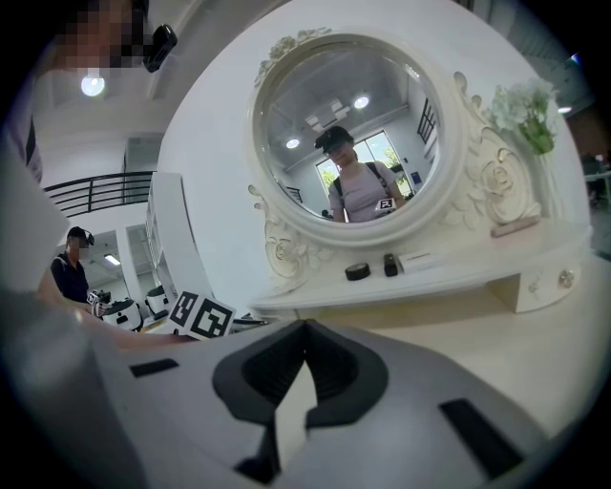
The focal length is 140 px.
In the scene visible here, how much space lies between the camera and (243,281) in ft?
2.17

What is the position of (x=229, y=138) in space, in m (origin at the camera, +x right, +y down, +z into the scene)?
(-0.333, -0.459, 0.494)

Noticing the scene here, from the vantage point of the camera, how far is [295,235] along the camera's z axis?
0.38 meters

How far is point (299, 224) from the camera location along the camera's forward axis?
0.35 meters

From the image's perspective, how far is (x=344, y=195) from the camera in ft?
0.99

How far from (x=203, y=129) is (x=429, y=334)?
4.103 feet

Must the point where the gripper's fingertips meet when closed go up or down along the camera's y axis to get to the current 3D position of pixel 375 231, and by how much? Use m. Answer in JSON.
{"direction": "up", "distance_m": 0.080}

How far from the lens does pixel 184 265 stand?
0.87 m

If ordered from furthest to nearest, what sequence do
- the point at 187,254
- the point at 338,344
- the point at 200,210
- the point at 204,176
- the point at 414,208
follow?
the point at 187,254
the point at 200,210
the point at 204,176
the point at 414,208
the point at 338,344

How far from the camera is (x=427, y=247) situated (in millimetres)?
227

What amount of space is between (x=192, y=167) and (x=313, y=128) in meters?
0.96

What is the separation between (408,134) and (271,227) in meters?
0.40

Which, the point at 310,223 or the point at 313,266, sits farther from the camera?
the point at 313,266

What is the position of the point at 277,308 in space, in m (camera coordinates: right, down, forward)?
(-0.061, 0.129, 0.277)

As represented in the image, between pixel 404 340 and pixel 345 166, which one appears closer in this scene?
pixel 404 340

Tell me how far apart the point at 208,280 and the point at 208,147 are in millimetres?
915

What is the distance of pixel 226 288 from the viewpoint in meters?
0.80

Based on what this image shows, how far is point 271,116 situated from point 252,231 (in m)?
0.40

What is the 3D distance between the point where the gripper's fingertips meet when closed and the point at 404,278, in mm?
178

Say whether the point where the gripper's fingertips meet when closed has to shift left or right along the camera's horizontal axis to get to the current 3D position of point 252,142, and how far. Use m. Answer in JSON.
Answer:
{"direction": "left", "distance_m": 0.158}

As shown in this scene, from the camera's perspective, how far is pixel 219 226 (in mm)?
680

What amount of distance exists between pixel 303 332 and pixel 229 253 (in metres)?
0.70

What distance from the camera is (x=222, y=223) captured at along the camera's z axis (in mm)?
653

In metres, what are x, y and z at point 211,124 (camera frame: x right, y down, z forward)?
(-0.522, -0.661, 0.564)

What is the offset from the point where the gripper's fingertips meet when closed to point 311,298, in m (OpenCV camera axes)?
(0.015, 0.044, 0.149)

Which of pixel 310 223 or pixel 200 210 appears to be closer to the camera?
pixel 310 223

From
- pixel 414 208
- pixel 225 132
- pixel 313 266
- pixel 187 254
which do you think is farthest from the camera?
pixel 187 254
